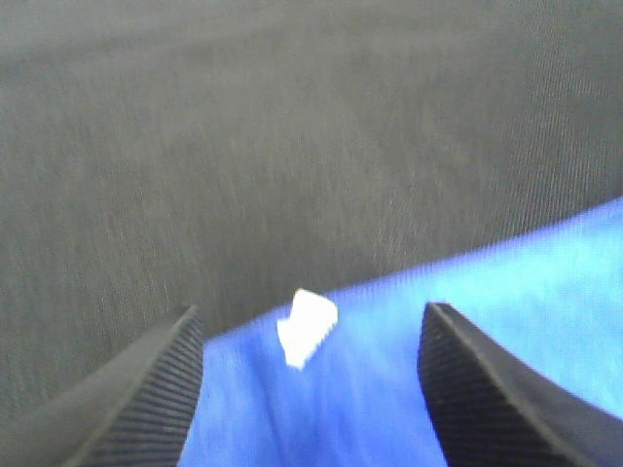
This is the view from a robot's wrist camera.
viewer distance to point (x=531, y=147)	26.2 centimetres
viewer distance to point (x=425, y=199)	24.6 centimetres
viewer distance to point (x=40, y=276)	23.5 centimetres
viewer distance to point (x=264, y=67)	32.9 centimetres
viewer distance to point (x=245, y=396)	19.1 centimetres
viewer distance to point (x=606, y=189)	24.0 centimetres
